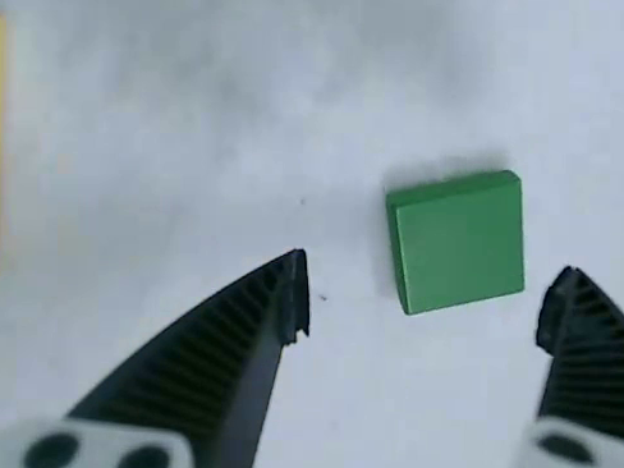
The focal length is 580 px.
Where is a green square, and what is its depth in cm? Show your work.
Position in the image: (458, 241)
Endpoints: (392, 254), (522, 227)
Apparent span = √((522 − 392)² + (254 − 227)²) = 133 px
True span ≈ 4.0 cm
Depth = focal length × true span ÷ apparent span = 580 × 4.0 ÷ 133 = 17.4 cm
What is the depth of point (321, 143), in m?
0.16
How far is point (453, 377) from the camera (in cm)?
20.6
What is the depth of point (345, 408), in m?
0.20
